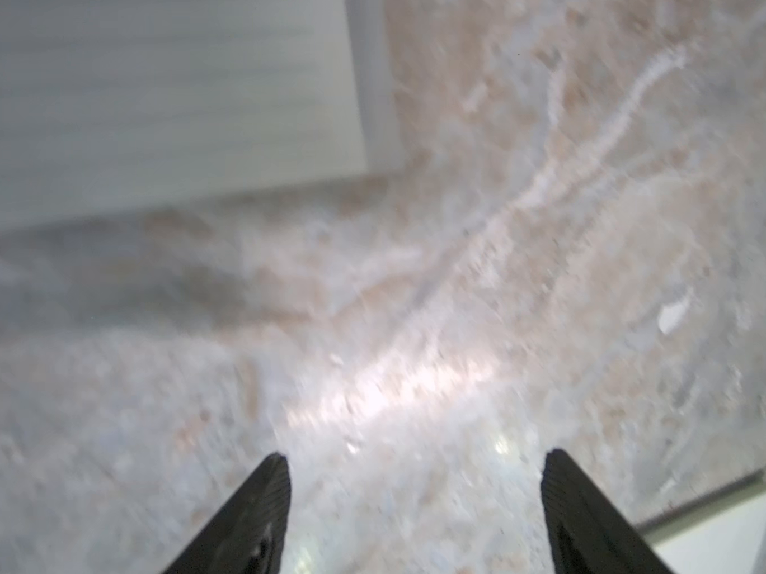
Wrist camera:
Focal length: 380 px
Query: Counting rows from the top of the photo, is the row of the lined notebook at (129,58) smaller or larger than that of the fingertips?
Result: Smaller
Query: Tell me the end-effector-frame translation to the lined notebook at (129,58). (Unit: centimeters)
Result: Left by 7.1 centimeters, up by 8.5 centimeters, forward by 4.1 centimeters
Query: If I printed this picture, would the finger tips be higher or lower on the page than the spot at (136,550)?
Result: Higher
